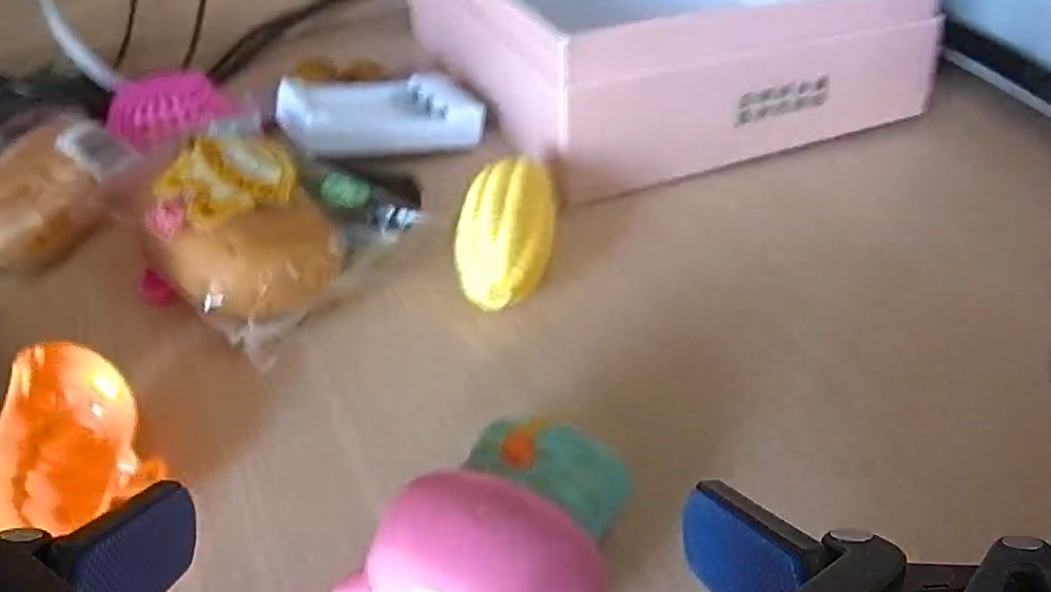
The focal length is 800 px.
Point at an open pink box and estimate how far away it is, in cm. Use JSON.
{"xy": [673, 21], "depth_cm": 25.3}
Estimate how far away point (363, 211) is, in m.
0.27
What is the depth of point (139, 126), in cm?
32.5
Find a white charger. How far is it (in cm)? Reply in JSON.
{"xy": [378, 113], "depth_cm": 32.7}
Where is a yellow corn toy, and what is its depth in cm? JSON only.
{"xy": [504, 232], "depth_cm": 23.9}
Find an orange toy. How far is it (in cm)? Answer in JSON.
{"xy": [50, 438], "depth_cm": 18.7}
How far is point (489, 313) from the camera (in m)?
0.25
